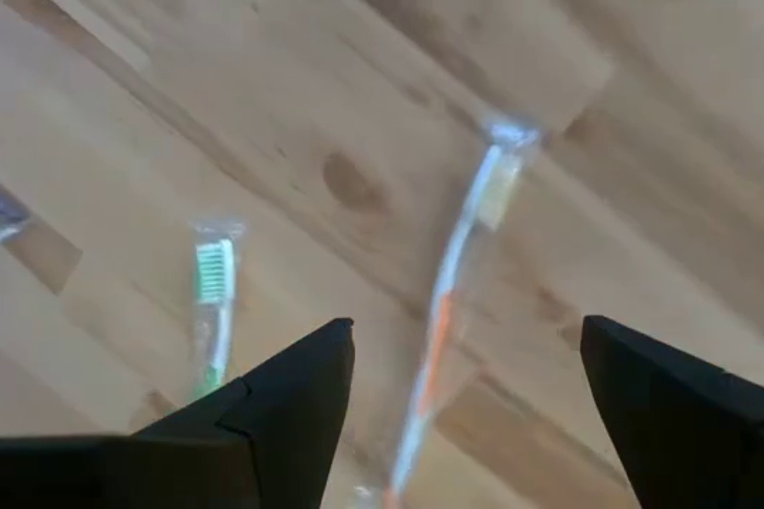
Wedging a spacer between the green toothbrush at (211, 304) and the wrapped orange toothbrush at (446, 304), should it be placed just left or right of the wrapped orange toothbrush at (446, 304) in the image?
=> left
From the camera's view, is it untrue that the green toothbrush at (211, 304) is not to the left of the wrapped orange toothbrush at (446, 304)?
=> yes
